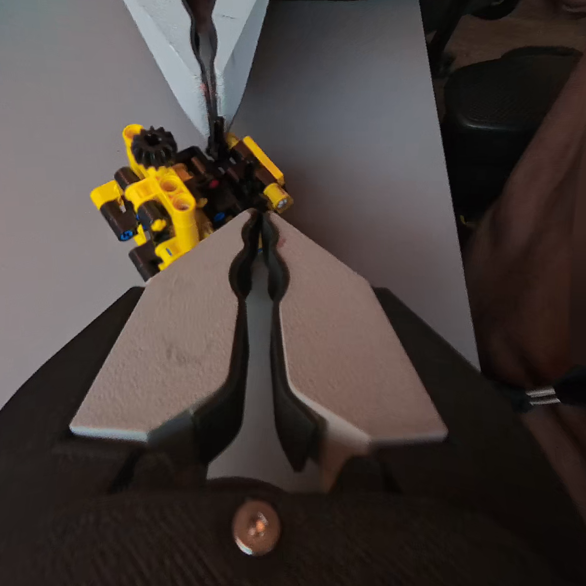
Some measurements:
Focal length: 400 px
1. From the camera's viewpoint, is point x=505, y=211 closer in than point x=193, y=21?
no
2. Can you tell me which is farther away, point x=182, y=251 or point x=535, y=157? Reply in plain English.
In terms of distance to the camera, between point x=182, y=251 and point x=535, y=157 the larger belongs to point x=535, y=157.
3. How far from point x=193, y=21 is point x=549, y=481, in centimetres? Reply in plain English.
As the crow flies, point x=549, y=481 to point x=193, y=21 is 16.7cm.
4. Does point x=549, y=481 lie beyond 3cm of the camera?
yes
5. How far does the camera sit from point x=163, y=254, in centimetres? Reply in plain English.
The distance from the camera to point x=163, y=254 is 13.1cm.
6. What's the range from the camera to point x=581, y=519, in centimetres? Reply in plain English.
Along the camera's viewing axis, point x=581, y=519 is 21.0cm out.
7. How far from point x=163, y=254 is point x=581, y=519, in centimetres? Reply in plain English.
Taking depth into account, point x=581, y=519 and point x=163, y=254 are 22.6cm apart.
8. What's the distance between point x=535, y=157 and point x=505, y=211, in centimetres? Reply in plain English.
The actual distance between point x=535, y=157 and point x=505, y=211 is close to 3.9cm.
